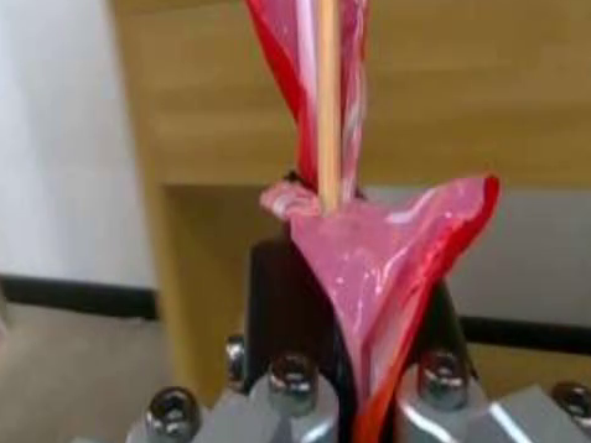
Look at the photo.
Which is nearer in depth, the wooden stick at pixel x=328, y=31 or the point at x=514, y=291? The wooden stick at pixel x=328, y=31
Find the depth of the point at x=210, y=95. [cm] Around 31.8 cm
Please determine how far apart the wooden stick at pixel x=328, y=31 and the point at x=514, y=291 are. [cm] Around 72.5 cm
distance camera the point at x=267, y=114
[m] Around 0.312 m
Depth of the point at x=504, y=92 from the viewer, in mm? Around 267 mm
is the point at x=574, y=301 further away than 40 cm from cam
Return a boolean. True
